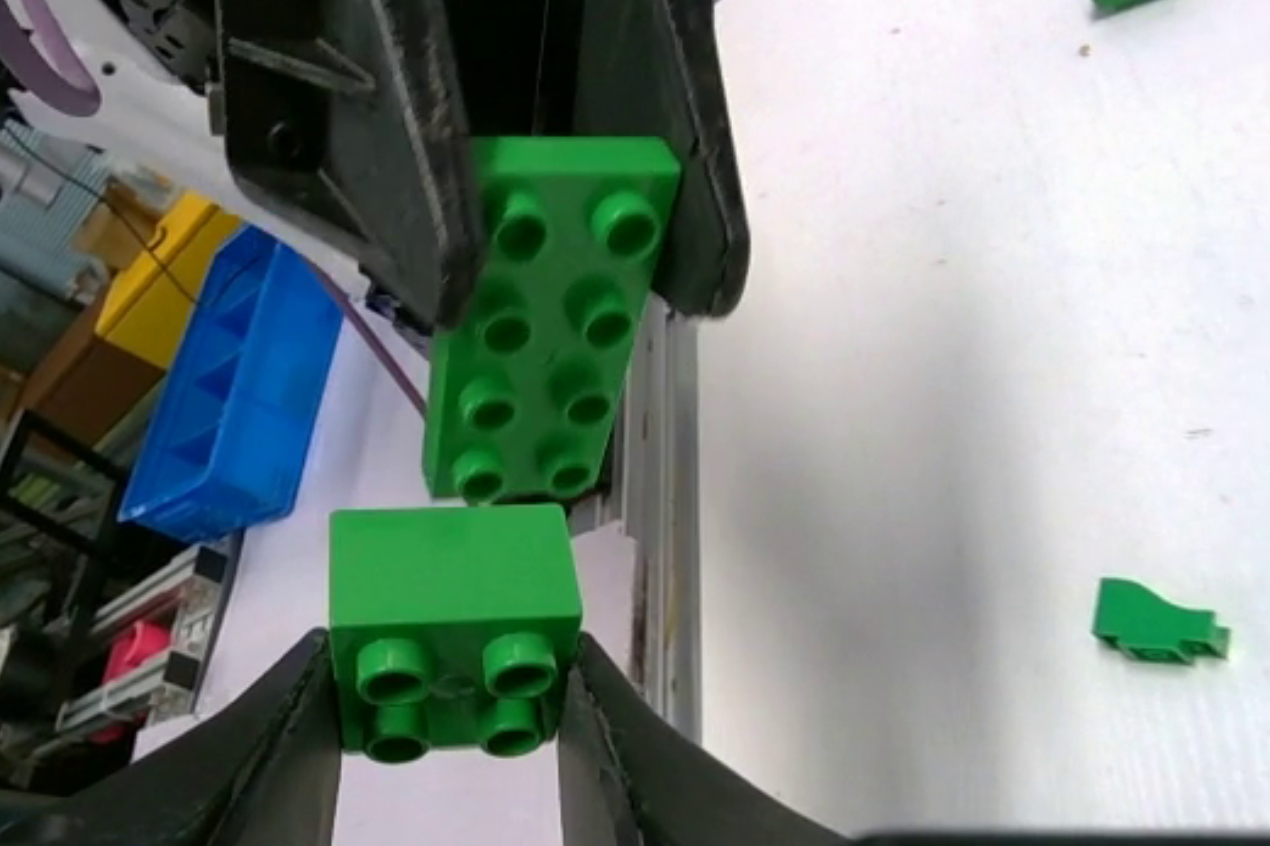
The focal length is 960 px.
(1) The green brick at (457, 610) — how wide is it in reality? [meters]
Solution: 0.03 meters
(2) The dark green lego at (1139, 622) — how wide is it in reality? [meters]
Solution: 0.02 meters
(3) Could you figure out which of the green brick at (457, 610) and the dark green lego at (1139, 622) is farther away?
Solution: the dark green lego
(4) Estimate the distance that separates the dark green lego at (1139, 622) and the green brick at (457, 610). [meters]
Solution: 0.26 meters
